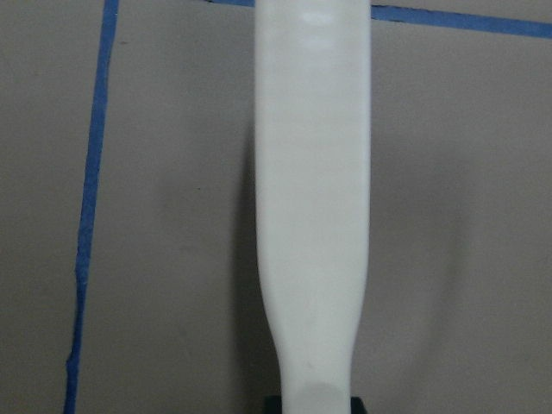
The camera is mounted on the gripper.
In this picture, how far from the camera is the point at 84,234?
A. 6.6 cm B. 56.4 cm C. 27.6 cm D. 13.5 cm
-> C.
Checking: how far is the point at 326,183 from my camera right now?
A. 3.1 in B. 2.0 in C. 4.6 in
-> C.
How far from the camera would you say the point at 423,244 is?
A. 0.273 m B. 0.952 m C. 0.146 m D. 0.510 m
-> A.
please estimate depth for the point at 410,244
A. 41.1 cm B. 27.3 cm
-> B.
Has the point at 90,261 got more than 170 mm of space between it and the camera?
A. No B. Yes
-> B.
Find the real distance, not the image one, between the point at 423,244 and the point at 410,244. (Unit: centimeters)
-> 0.9 cm
